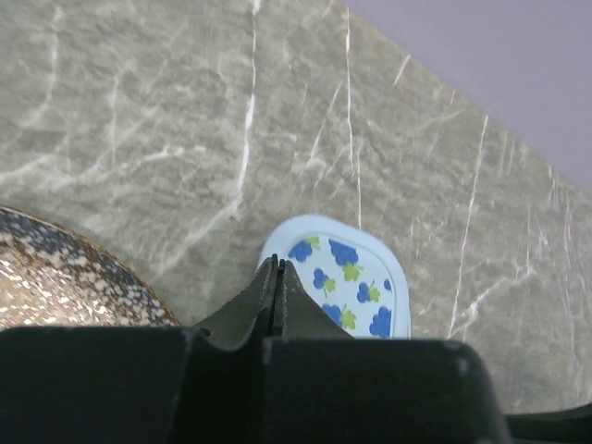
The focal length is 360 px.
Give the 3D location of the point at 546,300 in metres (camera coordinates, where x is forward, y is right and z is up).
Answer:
(0.441, 0.309, -0.093)

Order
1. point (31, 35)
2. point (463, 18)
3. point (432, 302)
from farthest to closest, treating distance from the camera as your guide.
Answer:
point (463, 18) > point (432, 302) > point (31, 35)

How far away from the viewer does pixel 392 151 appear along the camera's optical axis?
1.164 feet

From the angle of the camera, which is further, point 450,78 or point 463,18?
point 450,78

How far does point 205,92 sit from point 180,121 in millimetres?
33

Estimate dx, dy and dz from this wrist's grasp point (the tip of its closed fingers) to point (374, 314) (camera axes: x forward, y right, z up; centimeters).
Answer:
(6.8, 5.3, -3.6)

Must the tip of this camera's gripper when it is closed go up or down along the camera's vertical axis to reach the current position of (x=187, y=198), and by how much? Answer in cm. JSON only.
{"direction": "up", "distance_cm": 3.4}

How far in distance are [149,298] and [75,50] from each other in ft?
0.521

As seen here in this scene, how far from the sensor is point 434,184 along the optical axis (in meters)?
0.378

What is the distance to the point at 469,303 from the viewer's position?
35.8 cm

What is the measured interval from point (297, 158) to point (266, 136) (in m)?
0.030

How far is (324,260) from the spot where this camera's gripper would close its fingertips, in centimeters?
6.9

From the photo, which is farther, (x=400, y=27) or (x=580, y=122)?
(x=580, y=122)

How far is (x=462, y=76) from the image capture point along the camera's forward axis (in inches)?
17.11

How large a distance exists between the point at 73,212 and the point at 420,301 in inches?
10.82

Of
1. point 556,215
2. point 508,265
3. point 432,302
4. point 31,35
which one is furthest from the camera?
point 556,215

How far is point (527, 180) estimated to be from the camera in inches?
19.57

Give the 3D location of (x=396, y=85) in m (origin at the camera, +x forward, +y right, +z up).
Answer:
(0.387, 0.109, 0.149)

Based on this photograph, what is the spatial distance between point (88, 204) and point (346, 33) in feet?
0.971

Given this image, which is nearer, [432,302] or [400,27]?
[432,302]

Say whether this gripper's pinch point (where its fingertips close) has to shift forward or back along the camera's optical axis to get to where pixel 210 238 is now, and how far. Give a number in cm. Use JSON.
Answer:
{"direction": "forward", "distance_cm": 8.4}

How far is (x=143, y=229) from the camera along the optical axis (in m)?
0.212

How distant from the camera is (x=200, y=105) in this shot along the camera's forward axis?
0.832ft

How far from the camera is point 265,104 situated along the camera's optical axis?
0.936 ft

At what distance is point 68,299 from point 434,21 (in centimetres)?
41.4

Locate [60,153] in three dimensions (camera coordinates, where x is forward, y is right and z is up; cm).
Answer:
(19.9, -13.0, 4.0)

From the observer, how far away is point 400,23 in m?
0.387
